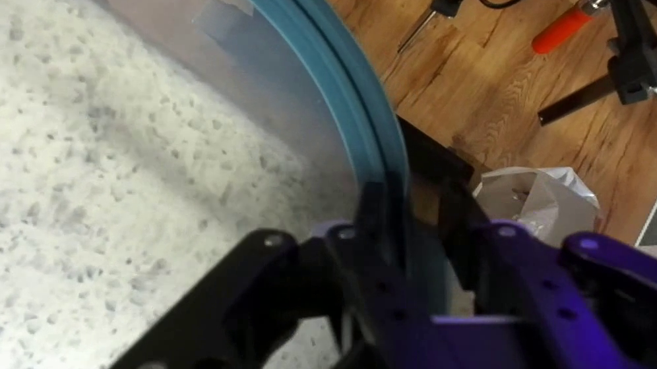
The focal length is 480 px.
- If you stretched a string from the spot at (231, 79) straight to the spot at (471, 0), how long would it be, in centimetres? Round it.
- 116 centimetres
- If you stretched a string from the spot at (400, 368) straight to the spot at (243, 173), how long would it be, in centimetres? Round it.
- 11 centimetres
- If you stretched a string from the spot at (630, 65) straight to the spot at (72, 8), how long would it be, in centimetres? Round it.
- 40 centimetres
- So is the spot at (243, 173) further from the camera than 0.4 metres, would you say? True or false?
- false
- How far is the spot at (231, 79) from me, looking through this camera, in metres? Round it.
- 0.18 metres
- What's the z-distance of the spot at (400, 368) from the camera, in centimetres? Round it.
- 8 centimetres
